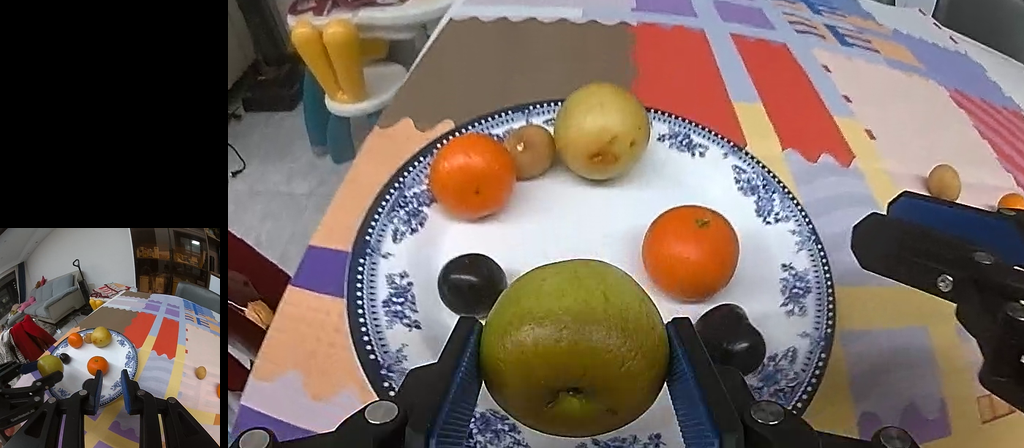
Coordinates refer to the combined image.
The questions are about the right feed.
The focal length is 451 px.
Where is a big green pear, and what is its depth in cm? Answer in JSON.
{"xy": [576, 350], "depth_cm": 9.5}
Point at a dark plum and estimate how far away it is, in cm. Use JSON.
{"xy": [471, 284], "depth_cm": 16.6}
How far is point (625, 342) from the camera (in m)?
0.097
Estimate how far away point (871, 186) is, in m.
0.246
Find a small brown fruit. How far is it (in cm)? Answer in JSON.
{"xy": [529, 152], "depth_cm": 22.0}
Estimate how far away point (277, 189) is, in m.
1.230
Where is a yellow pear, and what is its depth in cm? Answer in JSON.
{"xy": [602, 141], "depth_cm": 20.6}
